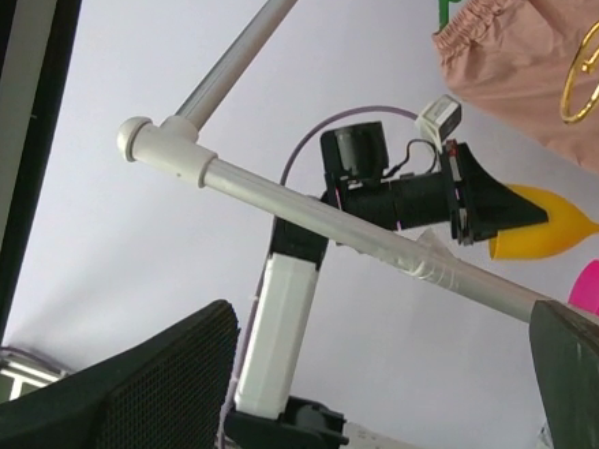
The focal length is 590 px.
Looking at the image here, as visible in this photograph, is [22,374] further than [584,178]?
Yes

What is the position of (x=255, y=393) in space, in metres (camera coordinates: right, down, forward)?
(-0.044, 0.179, 0.634)

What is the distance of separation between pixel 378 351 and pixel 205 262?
0.320m

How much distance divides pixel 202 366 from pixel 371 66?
0.796m

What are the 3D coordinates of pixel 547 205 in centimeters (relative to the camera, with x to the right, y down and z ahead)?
(26.9, -2.1, 61.0)

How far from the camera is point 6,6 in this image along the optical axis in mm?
2439

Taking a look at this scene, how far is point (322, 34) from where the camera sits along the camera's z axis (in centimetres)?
87.2

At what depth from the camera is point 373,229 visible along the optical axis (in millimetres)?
388

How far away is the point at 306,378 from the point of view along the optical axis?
100.1 cm

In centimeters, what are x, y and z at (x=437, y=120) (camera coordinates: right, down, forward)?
(15.0, -11.2, 62.7)

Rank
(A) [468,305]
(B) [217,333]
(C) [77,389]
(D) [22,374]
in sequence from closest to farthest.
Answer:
(C) [77,389]
(B) [217,333]
(A) [468,305]
(D) [22,374]

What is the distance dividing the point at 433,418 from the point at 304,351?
0.245m

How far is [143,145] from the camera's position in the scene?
400mm

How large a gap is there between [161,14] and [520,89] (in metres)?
0.540

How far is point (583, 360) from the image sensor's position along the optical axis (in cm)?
10.1

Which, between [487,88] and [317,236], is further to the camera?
[487,88]

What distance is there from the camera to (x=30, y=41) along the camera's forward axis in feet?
8.349

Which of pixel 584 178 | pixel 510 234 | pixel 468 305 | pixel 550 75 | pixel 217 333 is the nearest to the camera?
pixel 217 333

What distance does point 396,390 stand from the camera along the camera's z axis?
97.5 centimetres

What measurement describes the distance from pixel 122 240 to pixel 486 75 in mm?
639

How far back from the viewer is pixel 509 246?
0.611 metres

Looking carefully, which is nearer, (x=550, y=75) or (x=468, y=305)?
(x=550, y=75)

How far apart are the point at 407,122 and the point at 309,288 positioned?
360 mm
